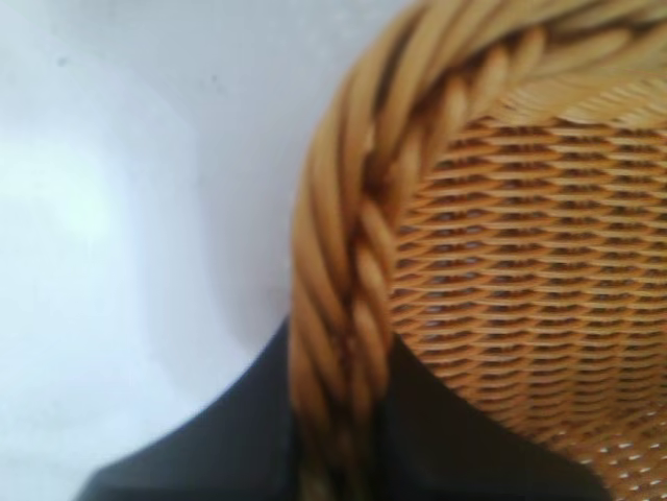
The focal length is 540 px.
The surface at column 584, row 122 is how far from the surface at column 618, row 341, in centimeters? 8.6 centimeters
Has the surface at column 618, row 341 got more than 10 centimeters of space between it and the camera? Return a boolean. true
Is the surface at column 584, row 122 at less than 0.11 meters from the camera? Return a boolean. false
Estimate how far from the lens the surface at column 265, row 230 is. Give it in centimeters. 17.1 centimeters
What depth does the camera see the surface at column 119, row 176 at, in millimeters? 154 millimeters
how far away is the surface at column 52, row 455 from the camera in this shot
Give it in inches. 6.9 inches
